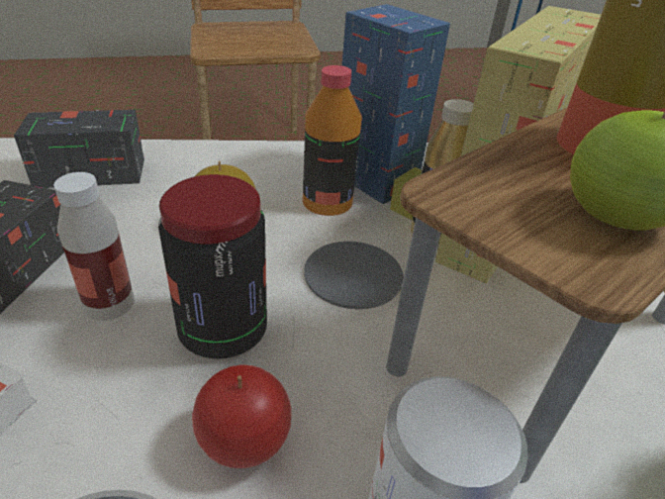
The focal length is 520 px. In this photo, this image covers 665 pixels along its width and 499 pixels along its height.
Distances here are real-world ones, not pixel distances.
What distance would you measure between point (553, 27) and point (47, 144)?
534 millimetres

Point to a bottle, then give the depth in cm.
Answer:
(93, 248), 40.0 cm

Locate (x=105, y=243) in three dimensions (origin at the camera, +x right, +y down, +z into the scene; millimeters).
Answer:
(-183, -5, 405)

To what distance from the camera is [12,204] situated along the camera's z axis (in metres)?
0.46

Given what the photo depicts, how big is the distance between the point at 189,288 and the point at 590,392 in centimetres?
32.5

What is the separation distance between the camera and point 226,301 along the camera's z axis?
37.9 cm

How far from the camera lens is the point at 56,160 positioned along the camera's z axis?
587 mm

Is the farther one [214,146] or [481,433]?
[214,146]

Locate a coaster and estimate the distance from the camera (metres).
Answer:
(353, 274), 0.513 metres

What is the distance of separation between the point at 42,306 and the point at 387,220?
367mm

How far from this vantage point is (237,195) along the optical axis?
1.220 ft

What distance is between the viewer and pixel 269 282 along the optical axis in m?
0.50

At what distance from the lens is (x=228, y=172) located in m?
0.53

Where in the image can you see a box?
(392, 90)

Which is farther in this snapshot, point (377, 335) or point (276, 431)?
point (377, 335)

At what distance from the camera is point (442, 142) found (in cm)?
50.2

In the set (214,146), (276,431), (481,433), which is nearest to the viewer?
(481,433)

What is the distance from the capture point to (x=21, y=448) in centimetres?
35.0

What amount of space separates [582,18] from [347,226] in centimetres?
29.6

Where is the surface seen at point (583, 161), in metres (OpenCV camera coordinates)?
(0.131, -0.046, 0.279)
